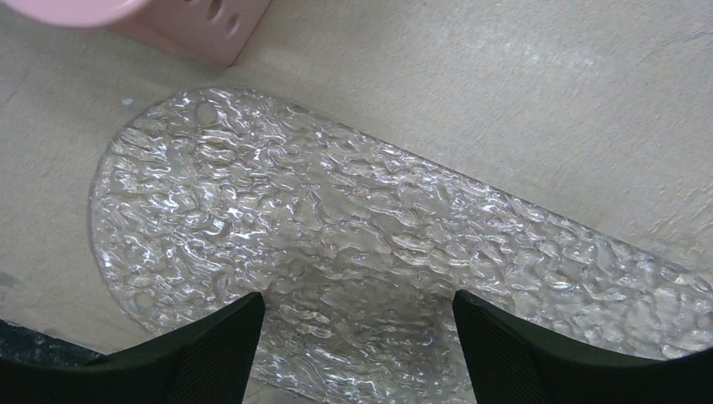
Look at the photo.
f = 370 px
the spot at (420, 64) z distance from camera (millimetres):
143
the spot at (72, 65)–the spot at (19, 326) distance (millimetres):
115
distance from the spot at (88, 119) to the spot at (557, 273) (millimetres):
204
